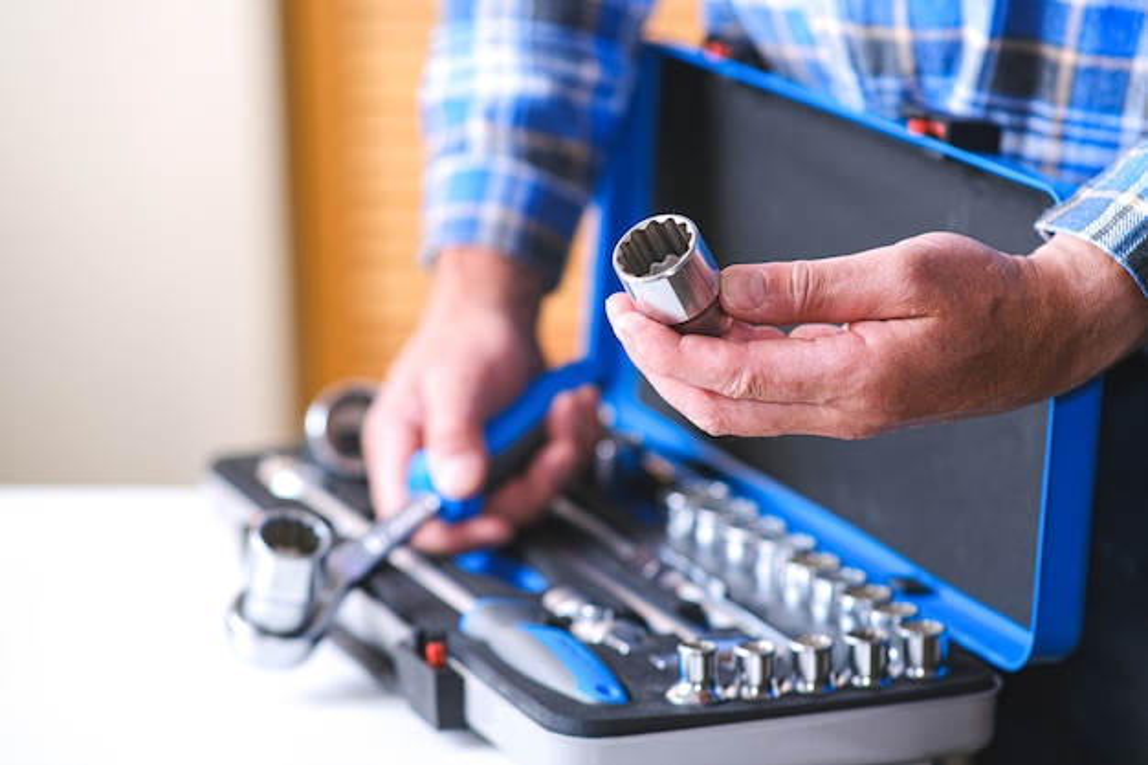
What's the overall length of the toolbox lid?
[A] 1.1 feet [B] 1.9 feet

A

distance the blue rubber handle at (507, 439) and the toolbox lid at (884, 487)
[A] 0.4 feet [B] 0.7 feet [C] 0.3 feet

B

